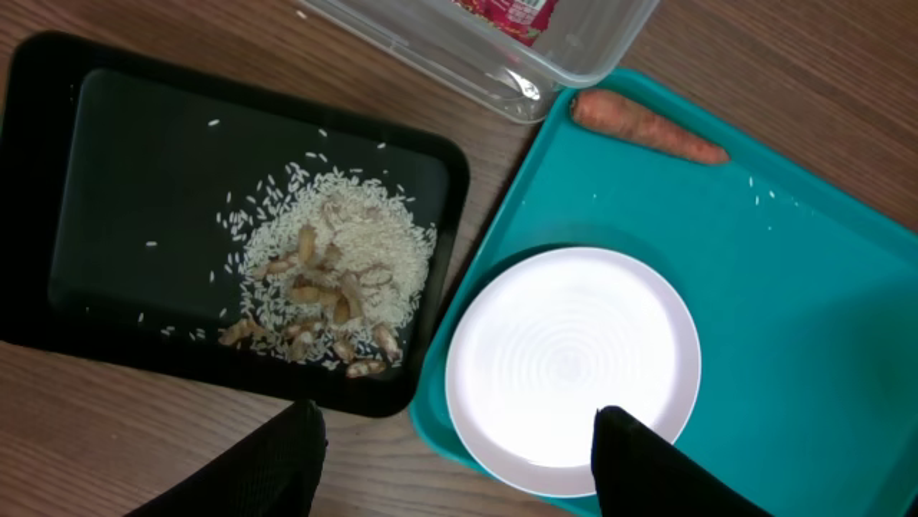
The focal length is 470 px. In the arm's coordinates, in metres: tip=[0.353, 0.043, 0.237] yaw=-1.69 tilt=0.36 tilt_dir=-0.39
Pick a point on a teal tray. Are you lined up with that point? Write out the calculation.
Teal tray: pixel (789, 266)
Going straight down, the gripper lands at: (425, 272)
Error right in the image ~ 0.280 m
Error up in the image ~ 0.004 m
Image right, in the arm's axes = (cos(yaw), sin(yaw)) = (cos(-1.69), sin(-1.69)) = (-0.119, -0.993)
Image up, in the arm's axes = (-sin(yaw), cos(yaw)) = (0.993, -0.119)
Move = error right * image right + error up * image up = 0.280 * (-0.119, -0.993) + 0.004 * (0.993, -0.119) = (-0.029, -0.279) m
Target = tip + move = (0.353, 0.043) + (-0.029, -0.279) = (0.324, -0.236) m
Distance to move = sqrt((-0.029)**2 + (-0.279)**2) = 0.281 m
Lined up (within 0.02 m)? 0.281 >= 0.02, so no
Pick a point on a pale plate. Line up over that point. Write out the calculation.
Pale plate: pixel (575, 338)
Going straight down, the gripper lands at: (425, 272)
Error right in the image ~ 0.112 m
Error up in the image ~ -0.049 m
Image right, in the arm's axes = (cos(yaw), sin(yaw)) = (cos(-1.69), sin(-1.69)) = (-0.119, -0.993)
Image up, in the arm's axes = (-sin(yaw), cos(yaw)) = (0.993, -0.119)
Move = error right * image right + error up * image up = 0.112 * (-0.119, -0.993) + (-0.049) * (0.993, -0.119) = (-0.062, -0.105) m
Target = tip + move = (0.353, 0.043) + (-0.062, -0.105) = (0.291, -0.062) m
Distance to move = sqrt((-0.062)**2 + (-0.105)**2) = 0.122 m
Lined up before moving (within 0.02 m)? 0.122 >= 0.02, so no
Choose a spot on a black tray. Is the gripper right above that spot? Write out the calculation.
Black tray: pixel (119, 170)
Going straight down, the gripper lands at: (425, 272)
Error right in the image ~ -0.202 m
Error up in the image ~ 0.067 m
Image right, in the arm's axes = (cos(yaw), sin(yaw)) = (cos(-1.69), sin(-1.69)) = (-0.119, -0.993)
Image up, in the arm's axes = (-sin(yaw), cos(yaw)) = (0.993, -0.119)
Move = error right * image right + error up * image up = -0.202 * (-0.119, -0.993) + 0.067 * (0.993, -0.119) = (0.091, 0.193) m
Target = tip + move = (0.353, 0.043) + (0.091, 0.193) = (0.444, 0.236) m
Distance to move = sqrt(0.091**2 + 0.193**2) = 0.213 m
Lined up (within 0.02 m)? 0.213 >= 0.02, so no
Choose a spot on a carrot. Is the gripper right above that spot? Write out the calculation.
Carrot: pixel (607, 114)
Going straight down, the gripper lands at: (425, 272)
Error right in the image ~ 0.117 m
Error up in the image ~ 0.107 m
Image right, in the arm's axes = (cos(yaw), sin(yaw)) = (cos(-1.69), sin(-1.69)) = (-0.119, -0.993)
Image up, in the arm's axes = (-sin(yaw), cos(yaw)) = (0.993, -0.119)
Move = error right * image right + error up * image up = 0.117 * (-0.119, -0.993) + 0.107 * (0.993, -0.119) = (0.092, -0.129) m
Target = tip + move = (0.353, 0.043) + (0.092, -0.129) = (0.445, -0.086) m
Distance to move = sqrt(0.092**2 + (-0.129)**2) = 0.158 m
Lined up (within 0.02 m)? 0.158 >= 0.02, so no
